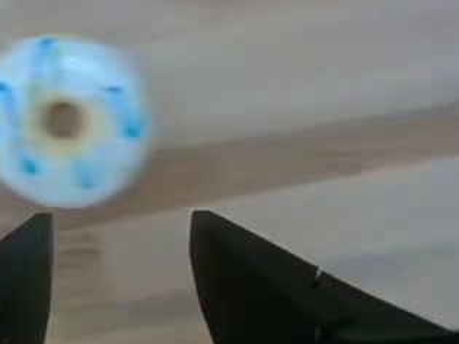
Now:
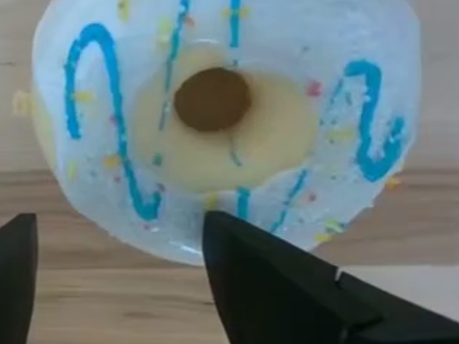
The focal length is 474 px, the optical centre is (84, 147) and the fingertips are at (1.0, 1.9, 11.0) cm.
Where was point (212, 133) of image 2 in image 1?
[63, 130]
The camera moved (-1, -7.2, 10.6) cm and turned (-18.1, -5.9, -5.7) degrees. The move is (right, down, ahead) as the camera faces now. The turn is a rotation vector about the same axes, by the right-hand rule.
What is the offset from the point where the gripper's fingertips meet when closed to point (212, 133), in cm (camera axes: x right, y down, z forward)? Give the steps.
In image 1: (63, 130)
Lens distortion: small
Without the rotation = (63, 130) rotated by (18.1, 5.9, 5.7) degrees = (122, -27)
Disparity in y = -27 - 133 = -160 px
Pixels from centre = -27 - 147 = -174 px
Depth = (focal length × move down - pixels from centre × move ahead) / disparity = (474 × (-7.2) - (-174) × 10.6) / (-160) = (-3412.8 - (-1844.4)) / (-160) = -1568.4 / (-160) = 9.8 cm
Right of the camera = (x - centre x) × depth / focal length = (212 - 84) × 9.8 / 474 = 2.6 cm
Down from the camera = (y - centre y) × depth / focal length = (133 - 147) × 9.8 / 474 = -0.3 cm
Offset = (right, down, depth) - fingertips = (2.6, -0.3, 9.8) - (1.0, 1.9, 11.0) = (1.6, -2.2, -1.2) cm
Between the fingers? no
